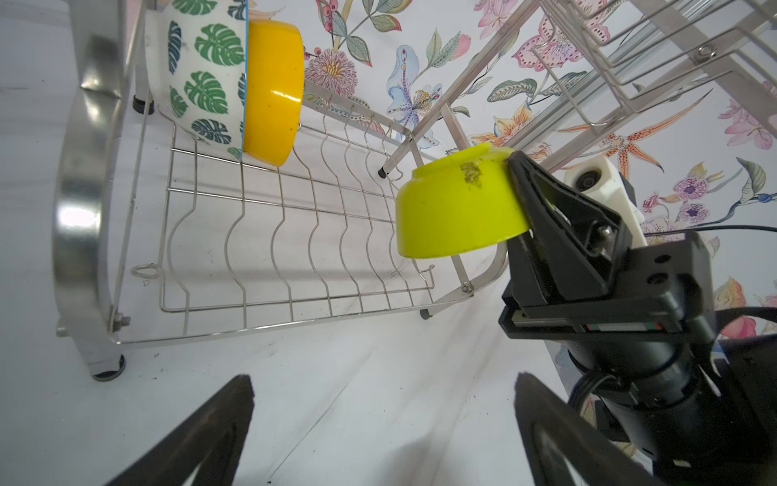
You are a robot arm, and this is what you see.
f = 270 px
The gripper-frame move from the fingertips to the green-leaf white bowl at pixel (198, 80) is 0.114 m to the left, 0.093 m up and 0.134 m forward.
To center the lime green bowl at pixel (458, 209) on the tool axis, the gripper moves 0.044 m to the right and 0.030 m up.
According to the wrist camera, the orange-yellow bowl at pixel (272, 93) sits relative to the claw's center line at 0.086 m up.
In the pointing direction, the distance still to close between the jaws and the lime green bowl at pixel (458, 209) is 0.085 m.
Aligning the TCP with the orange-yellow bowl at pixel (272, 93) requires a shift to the left.
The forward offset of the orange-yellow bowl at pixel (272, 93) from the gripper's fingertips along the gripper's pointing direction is 0.160 m.
